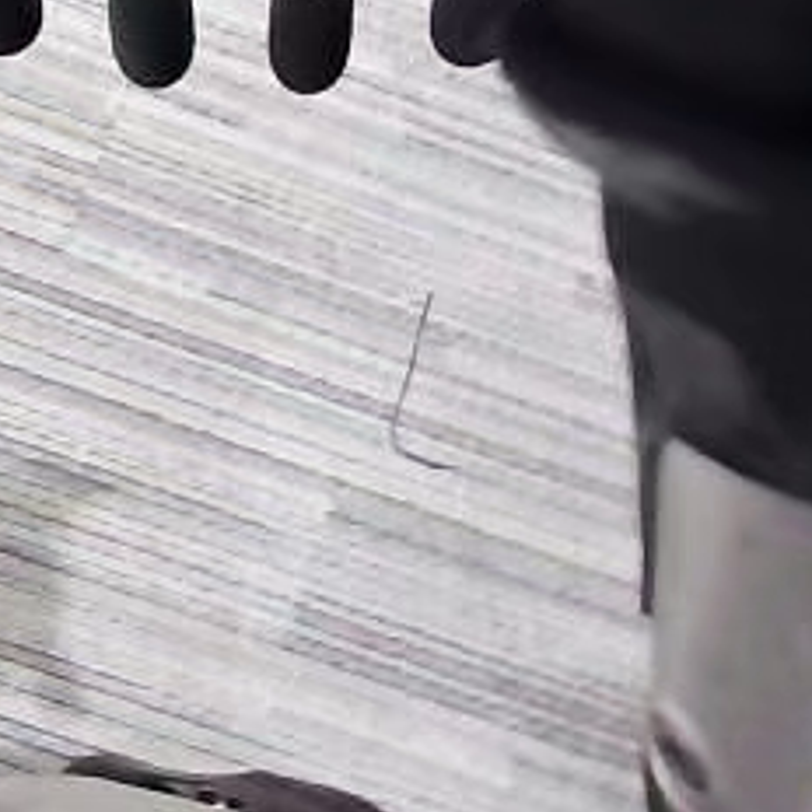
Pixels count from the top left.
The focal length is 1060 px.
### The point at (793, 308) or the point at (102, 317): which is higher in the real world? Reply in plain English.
The one that's higher is the point at (793, 308).

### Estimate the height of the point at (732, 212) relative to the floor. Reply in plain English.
The point at (732, 212) is 20.6 inches above the floor.

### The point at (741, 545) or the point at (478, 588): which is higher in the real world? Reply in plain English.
The one that's higher is the point at (741, 545).

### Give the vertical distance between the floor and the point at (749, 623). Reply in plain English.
Measured up from the floor, the point at (749, 623) is at 19.6 inches.

